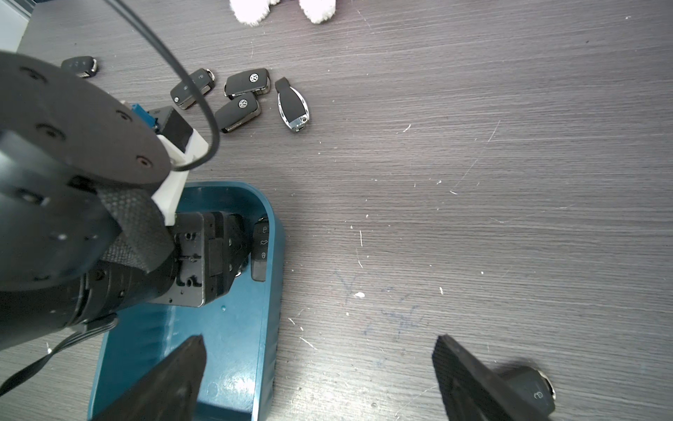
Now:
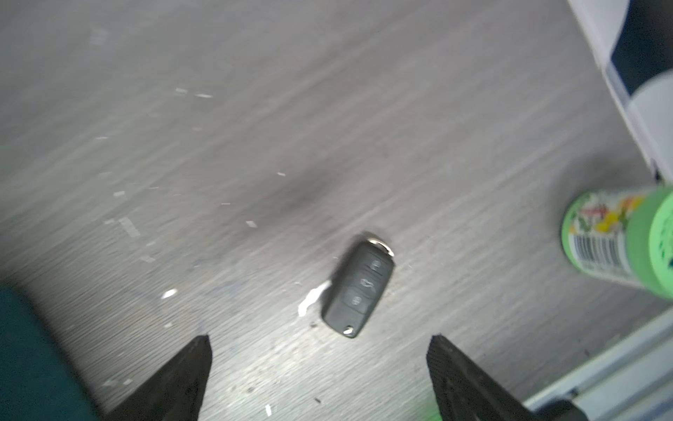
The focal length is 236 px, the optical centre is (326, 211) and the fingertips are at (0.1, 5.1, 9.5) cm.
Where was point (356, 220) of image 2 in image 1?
[529, 347]
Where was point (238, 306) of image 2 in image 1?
[400, 339]
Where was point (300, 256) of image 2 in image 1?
[466, 339]
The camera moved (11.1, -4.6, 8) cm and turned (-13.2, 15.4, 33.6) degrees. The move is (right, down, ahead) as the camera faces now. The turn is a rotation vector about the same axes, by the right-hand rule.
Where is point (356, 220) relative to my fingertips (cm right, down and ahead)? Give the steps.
Same point in image 1: (529, 347)
Lens distortion: small
Corrected for the turn = (529, 347) rotated by (13.2, -15.4, -33.6) degrees = (451, 181)
Disparity in x = 451 - 356 = 95 px
Pixels from centre = 451 - 326 = 125 px
Depth = (focal length * move right - pixels from centre * move ahead) / disparity = (236 * 11.1 - 125 * 8) / 95 = (2619.6 - 1000) / 95 = 1619.6 / 95 = 17.0 cm
Right of the camera = (x - centre x) * depth / focal length = (356 - 326) * 17.0 / 236 = 2.2 cm
Down from the camera = (y - centre y) * depth / focal length = (220 - 211) * 17.0 / 236 = 0.6 cm
From the fingertips = (right, down, depth) - fingertips = (2.2, 0.6, 17.0) - (0.1, 5.1, 9.5) = (2.1, -4.5, 7.5) cm
Between the fingers? no
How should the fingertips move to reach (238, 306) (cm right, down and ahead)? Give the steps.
Same point in image 1: (400, 339)
Lens distortion: small
Corrected for the turn = (400, 339) rotated by (13.2, -15.4, -33.6) degrees = (370, 236)
Disparity in x = 370 - 238 = 132 px
Pixels from centre = 370 - 326 = 44 px
Depth = (focal length * move right - pixels from centre * move ahead) / disparity = (236 * 11.1 - 44 * 8) / 132 = (2619.6 - 352) / 132 = 2267.6 / 132 = 17.2 cm
Right of the camera ≈ -6.4 cm
Down from the camera ≈ 6.5 cm
From the fingertips = (right, down, depth) - fingertips = (-6.4, 6.5, 17.2) - (0.1, 5.1, 9.5) = (-6.5, 1.4, 7.7) cm
Between the fingers? no
